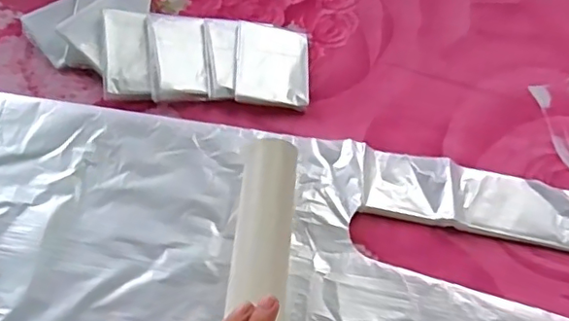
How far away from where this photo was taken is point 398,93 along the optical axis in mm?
511

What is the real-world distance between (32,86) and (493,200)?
389 millimetres

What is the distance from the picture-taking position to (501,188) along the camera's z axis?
45.8 centimetres

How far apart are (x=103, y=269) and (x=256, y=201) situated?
11.8 cm

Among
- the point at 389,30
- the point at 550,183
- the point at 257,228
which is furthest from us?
the point at 389,30

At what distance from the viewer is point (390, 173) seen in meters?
0.461

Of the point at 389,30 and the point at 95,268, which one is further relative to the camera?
the point at 389,30

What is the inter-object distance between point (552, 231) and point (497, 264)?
0.051 m

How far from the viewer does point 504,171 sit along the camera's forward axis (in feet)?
1.566

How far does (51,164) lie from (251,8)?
0.764ft

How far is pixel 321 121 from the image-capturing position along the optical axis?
48.7 cm

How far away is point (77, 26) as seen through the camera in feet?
1.645

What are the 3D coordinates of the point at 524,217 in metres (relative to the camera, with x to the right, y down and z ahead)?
(0.186, 0.044, 0.447)

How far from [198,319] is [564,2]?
0.467 metres

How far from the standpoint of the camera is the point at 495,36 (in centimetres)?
55.1

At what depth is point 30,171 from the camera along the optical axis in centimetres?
44.5

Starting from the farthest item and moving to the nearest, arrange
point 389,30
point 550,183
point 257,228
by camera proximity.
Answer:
point 389,30 → point 550,183 → point 257,228

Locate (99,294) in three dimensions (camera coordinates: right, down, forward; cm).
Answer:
(-12.8, 9.2, 40.0)

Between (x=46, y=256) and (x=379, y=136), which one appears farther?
(x=379, y=136)

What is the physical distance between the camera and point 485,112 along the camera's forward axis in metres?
0.506

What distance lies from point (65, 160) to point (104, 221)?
0.065 metres

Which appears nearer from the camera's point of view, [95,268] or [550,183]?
[95,268]

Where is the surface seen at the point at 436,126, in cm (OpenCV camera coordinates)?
(13.0, -2.9, 49.6)
